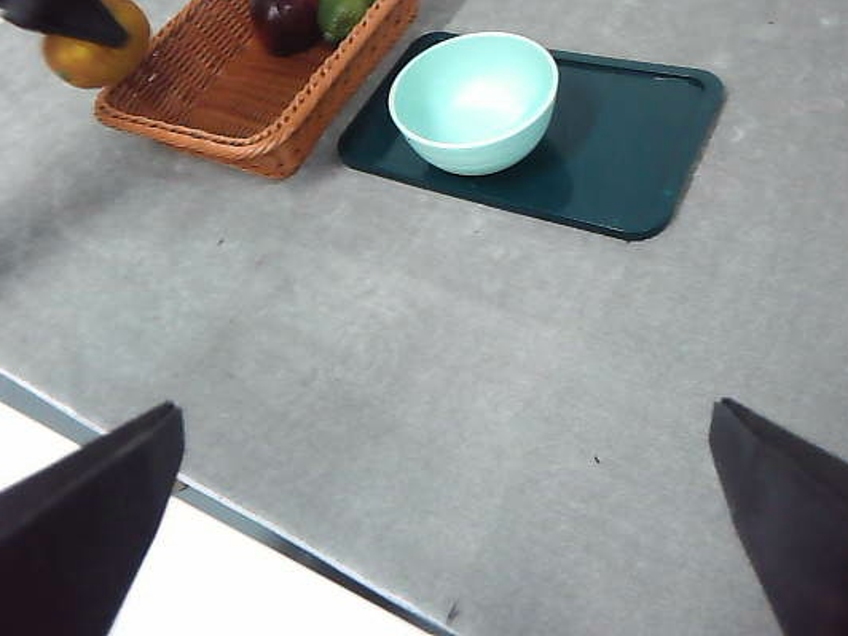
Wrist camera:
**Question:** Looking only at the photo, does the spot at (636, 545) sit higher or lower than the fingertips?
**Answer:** lower

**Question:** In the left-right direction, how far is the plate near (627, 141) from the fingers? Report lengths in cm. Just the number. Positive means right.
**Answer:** 13.1

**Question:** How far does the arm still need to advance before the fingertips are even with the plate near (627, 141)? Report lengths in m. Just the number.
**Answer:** 0.412

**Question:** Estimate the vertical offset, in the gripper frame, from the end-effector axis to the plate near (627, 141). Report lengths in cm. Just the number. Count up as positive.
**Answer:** -4.2

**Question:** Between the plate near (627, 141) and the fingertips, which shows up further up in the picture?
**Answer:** the plate near (627, 141)

